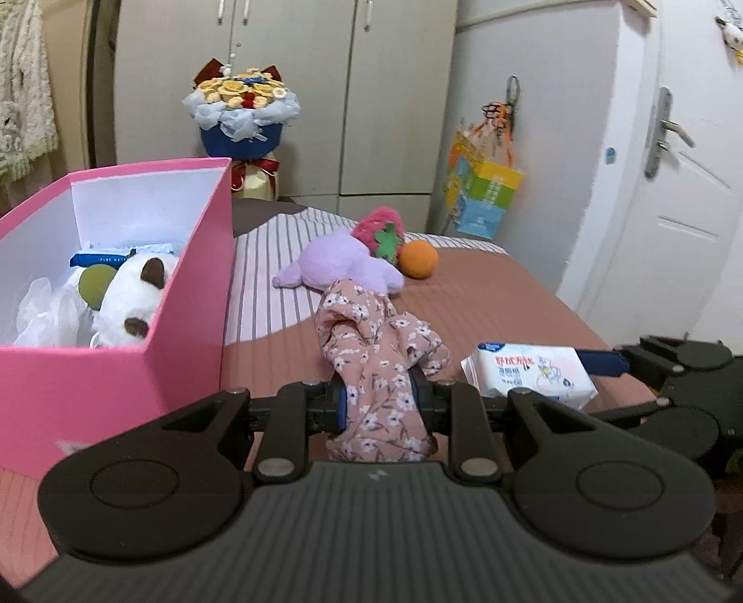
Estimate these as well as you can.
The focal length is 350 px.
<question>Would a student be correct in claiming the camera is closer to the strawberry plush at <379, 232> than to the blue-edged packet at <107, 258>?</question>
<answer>no</answer>
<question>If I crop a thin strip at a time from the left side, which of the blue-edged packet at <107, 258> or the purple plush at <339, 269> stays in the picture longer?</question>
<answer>the purple plush</answer>
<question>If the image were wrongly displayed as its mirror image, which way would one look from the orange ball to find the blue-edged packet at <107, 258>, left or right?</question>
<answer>right</answer>
